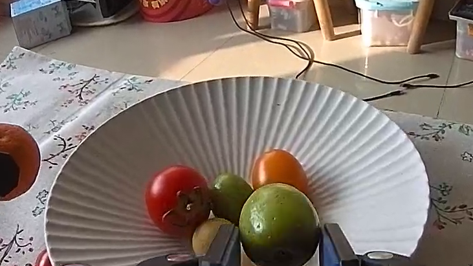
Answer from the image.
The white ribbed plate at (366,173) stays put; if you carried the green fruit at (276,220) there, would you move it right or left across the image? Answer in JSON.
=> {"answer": "right"}
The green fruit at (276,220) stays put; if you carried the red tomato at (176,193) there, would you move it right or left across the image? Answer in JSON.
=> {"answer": "right"}
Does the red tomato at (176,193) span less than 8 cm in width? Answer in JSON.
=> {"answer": true}
